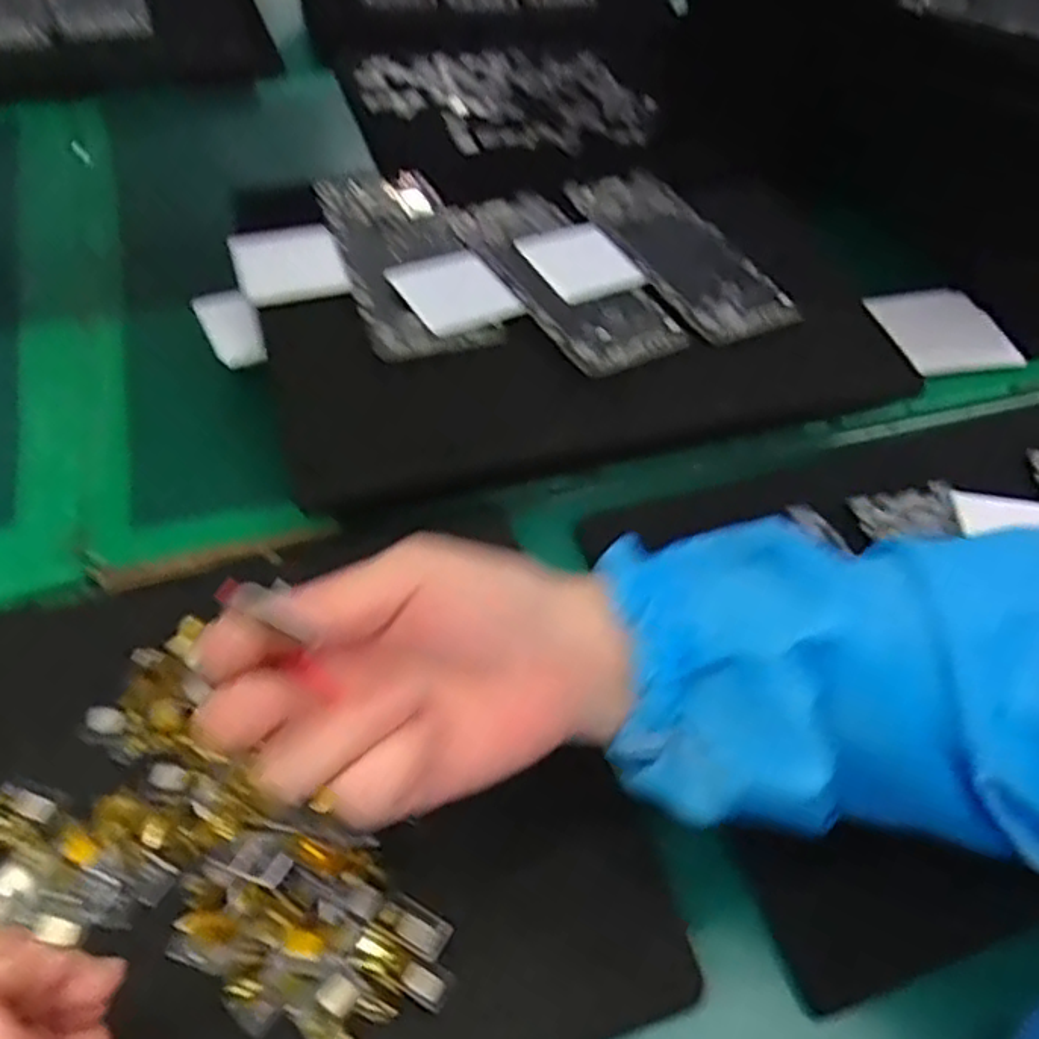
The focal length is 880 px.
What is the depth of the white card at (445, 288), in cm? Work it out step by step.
Opposite edges: (383, 273), (525, 312)
True span: about 8.4 cm
Span in pixels = sqrt((525 - 383)^2 + (312 - 273)^2) = 147 px
Depth = focal length * true span / span in pixels = 880 * 8.4 / 147 = 50.3 cm
